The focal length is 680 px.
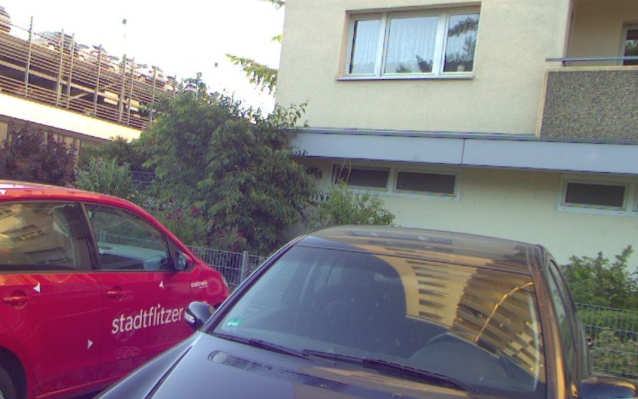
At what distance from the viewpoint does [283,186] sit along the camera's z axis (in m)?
12.7

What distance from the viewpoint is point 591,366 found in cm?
352

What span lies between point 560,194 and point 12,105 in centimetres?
2723

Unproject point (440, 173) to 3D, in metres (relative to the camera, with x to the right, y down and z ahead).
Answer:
(2.06, -0.42, 12.82)

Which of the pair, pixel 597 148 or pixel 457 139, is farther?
pixel 457 139

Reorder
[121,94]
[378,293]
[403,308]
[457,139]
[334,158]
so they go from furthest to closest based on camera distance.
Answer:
[121,94] > [334,158] > [457,139] > [403,308] > [378,293]

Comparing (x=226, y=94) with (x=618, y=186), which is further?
(x=226, y=94)

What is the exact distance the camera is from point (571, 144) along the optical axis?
37.0 feet

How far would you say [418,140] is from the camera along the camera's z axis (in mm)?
12161

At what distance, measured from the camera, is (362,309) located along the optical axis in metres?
4.12

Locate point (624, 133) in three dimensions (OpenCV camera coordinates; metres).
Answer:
(4.41, -0.91, 11.34)

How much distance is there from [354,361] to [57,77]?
3461cm

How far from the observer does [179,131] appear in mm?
12915

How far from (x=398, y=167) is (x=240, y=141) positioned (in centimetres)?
292

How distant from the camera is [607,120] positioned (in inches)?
451

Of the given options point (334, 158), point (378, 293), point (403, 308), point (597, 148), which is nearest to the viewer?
point (378, 293)

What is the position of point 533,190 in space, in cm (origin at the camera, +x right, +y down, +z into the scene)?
(342, -12, 1219)

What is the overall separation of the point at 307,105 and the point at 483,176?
337 centimetres

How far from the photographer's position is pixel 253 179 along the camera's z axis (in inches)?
474

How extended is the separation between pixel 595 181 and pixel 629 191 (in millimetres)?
479

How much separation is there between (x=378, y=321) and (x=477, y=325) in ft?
2.07

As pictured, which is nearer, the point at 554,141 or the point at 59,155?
the point at 554,141

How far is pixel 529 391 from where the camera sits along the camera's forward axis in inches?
143
